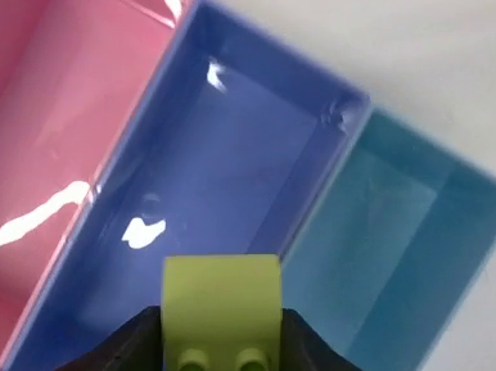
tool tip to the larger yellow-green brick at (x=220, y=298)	0.020 m.
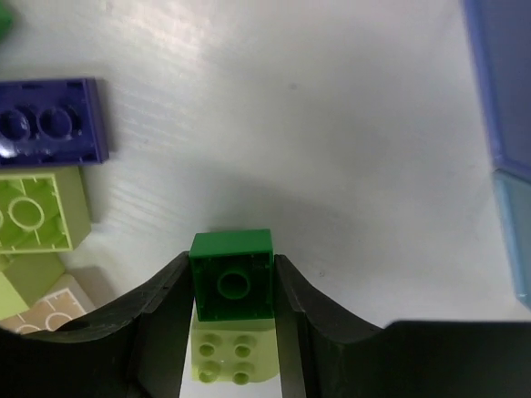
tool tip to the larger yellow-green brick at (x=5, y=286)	0.088 m.
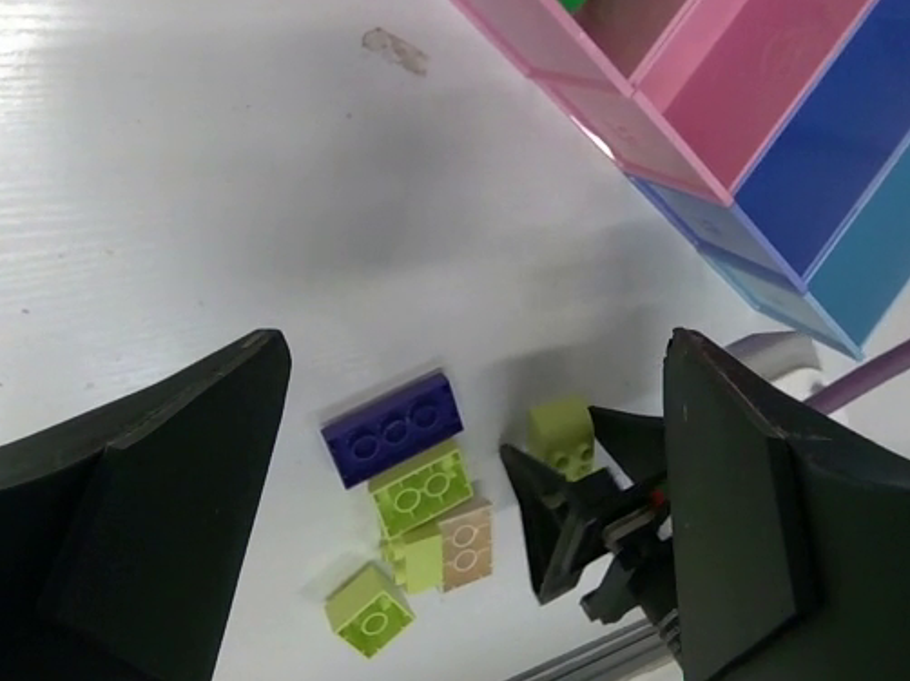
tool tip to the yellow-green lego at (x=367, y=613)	0.261 m.
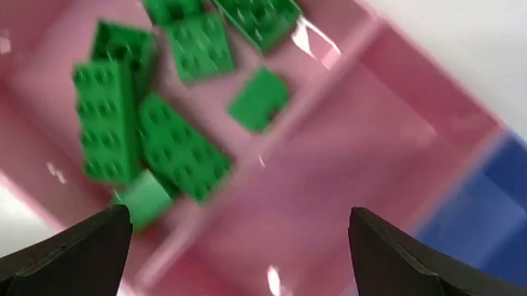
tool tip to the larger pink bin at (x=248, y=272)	0.118 m.
